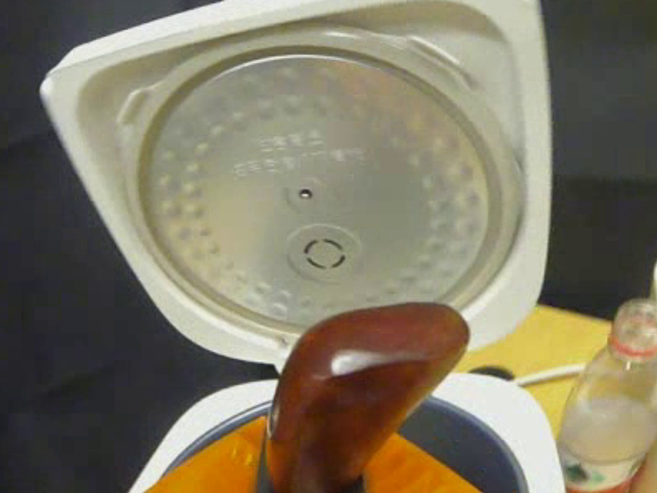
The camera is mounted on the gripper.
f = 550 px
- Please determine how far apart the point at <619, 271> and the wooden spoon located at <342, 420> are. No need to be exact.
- My estimate is 53 centimetres.
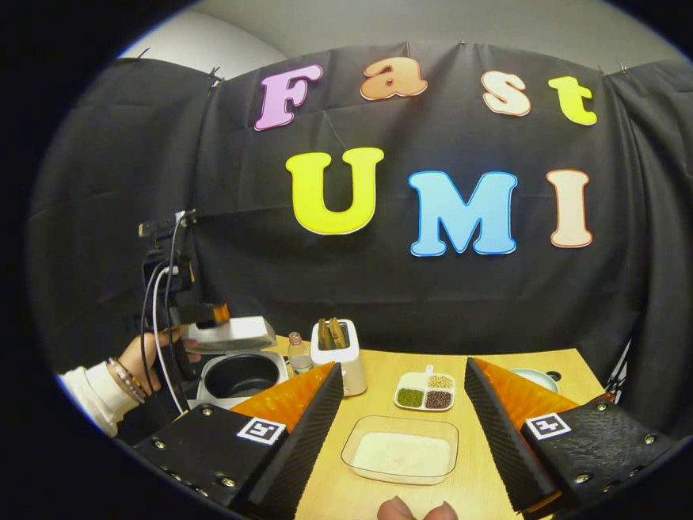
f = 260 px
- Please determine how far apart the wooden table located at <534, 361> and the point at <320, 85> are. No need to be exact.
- My estimate is 131 centimetres.
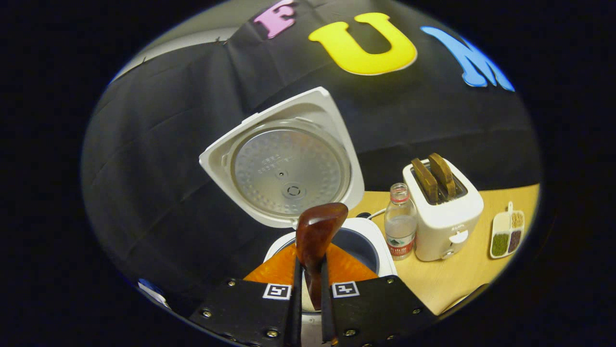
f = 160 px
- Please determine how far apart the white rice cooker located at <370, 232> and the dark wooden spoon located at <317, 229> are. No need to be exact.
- My estimate is 17 centimetres.
